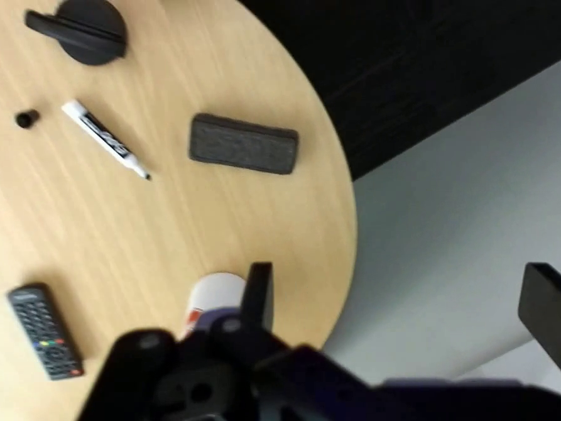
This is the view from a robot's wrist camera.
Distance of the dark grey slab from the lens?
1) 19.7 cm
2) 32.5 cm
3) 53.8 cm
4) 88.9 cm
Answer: 3) 53.8 cm
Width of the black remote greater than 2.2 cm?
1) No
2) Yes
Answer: 2) Yes
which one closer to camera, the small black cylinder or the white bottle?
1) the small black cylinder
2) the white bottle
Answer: 1) the small black cylinder
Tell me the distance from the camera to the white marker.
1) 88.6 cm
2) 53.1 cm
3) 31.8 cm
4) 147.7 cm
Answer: 2) 53.1 cm
